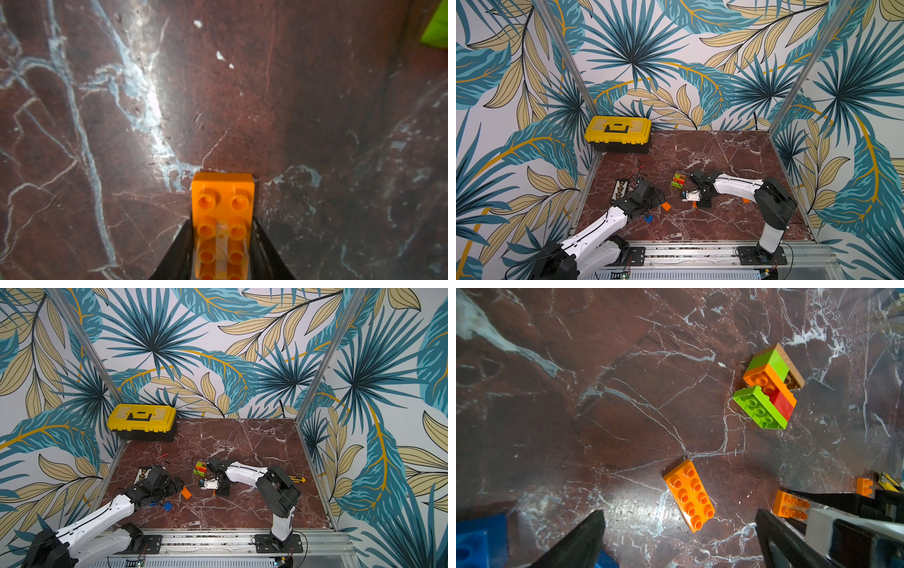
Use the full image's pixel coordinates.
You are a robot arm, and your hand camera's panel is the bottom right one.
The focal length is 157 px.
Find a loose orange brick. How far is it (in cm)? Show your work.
Location: (689, 496)
Endpoints: (676, 467), (705, 522)
Apparent span = sqrt((705 - 676)^2 + (522 - 467)^2) = 62 px
Physical span ≈ 6.6 cm
Depth = focal length * physical span / apparent span = 157 * 6.6 / 62 = 16.7 cm
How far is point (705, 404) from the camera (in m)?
0.173
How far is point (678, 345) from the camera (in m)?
0.159
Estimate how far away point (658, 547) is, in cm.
15.6
